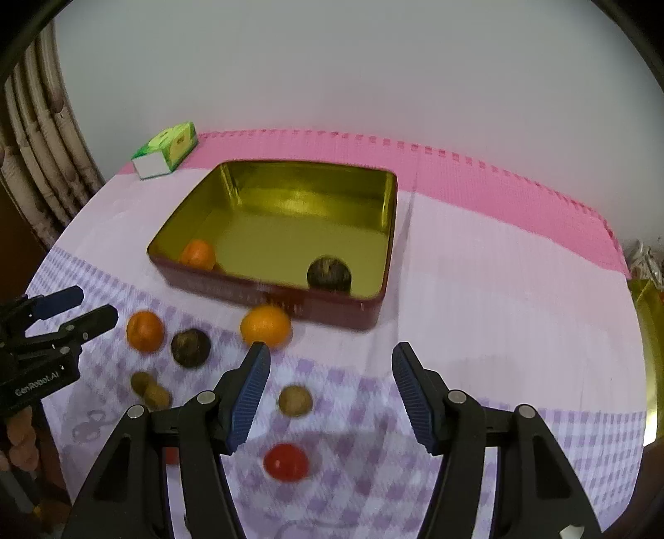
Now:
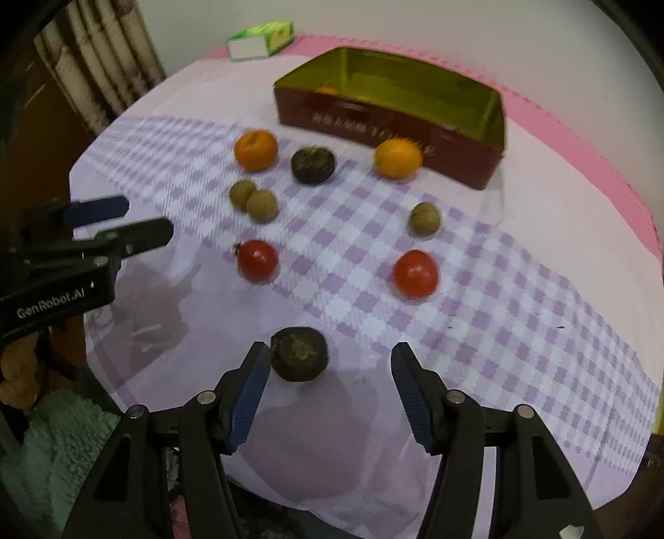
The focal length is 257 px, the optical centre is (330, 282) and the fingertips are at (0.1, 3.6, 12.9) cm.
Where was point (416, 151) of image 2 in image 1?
[283, 317]
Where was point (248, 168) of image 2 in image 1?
[142, 351]
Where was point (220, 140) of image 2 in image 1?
[122, 307]
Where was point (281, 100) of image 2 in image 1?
[158, 266]
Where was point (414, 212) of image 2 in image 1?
[279, 400]
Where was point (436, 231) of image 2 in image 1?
[312, 407]
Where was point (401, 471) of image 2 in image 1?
out of view
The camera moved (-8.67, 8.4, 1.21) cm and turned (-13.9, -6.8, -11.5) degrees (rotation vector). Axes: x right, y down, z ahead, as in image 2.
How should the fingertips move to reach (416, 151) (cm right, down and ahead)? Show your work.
Same point in image 1: (283, 317)
Lens distortion: too large to triangulate
Depth by eye ≈ 18.2 cm
Right of the camera ≈ 7.0 cm
Down from the camera ≈ -10.7 cm
From the fingertips = (right, down, depth) - fingertips = (7.0, -10.7, 18.2) - (0.1, 3.6, 12.9) = (6.9, -14.3, 5.3) cm
Between the fingers? no
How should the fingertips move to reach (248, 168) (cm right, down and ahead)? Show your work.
Same point in image 1: (142, 351)
Lens distortion: too large to triangulate
Depth by eye ≈ 20.5 cm
Right of the camera ≈ -7.4 cm
Down from the camera ≈ -10.2 cm
From the fingertips = (right, down, depth) - fingertips = (-7.4, -10.2, 20.5) - (0.1, 3.6, 12.9) = (-7.5, -13.8, 7.6) cm
Between the fingers? no
